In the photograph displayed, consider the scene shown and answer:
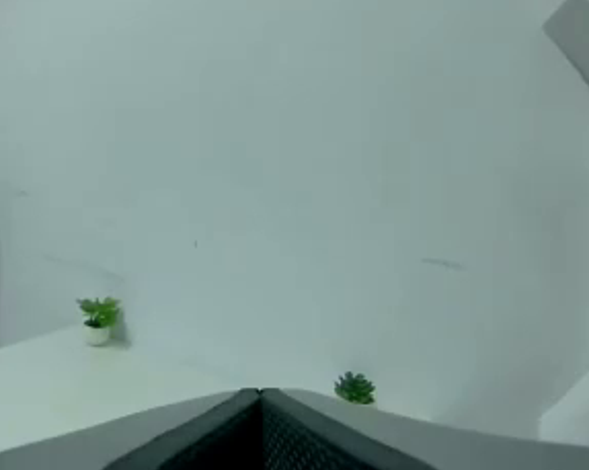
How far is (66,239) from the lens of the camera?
2.044ft

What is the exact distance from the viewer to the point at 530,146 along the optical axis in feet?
1.755

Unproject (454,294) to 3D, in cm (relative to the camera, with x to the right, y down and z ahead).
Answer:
(29.1, 10.6, 53.6)

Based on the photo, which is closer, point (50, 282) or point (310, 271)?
point (310, 271)

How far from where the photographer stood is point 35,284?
62.7 centimetres

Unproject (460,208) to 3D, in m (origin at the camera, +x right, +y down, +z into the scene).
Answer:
(0.305, -0.049, 0.544)

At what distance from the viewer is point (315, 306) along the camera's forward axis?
1.833ft

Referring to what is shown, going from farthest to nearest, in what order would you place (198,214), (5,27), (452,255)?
(5,27) → (198,214) → (452,255)

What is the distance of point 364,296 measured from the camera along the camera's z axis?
551mm

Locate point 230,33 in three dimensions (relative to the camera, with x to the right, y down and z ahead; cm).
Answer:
(-13.1, -44.9, 61.0)

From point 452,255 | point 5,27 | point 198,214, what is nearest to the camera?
point 452,255

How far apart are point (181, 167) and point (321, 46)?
1.254 ft

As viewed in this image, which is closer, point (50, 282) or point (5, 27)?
point (50, 282)

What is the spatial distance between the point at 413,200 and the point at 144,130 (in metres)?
0.573

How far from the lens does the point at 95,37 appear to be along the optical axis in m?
0.654

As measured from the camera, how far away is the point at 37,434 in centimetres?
25.7

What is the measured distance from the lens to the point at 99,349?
1.716 feet

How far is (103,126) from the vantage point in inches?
24.80

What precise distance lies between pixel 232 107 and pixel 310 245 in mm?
320

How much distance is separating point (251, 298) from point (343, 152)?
1.060ft

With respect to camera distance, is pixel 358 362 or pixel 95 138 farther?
pixel 95 138

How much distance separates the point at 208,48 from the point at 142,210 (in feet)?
1.280

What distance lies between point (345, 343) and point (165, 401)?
1.072 feet
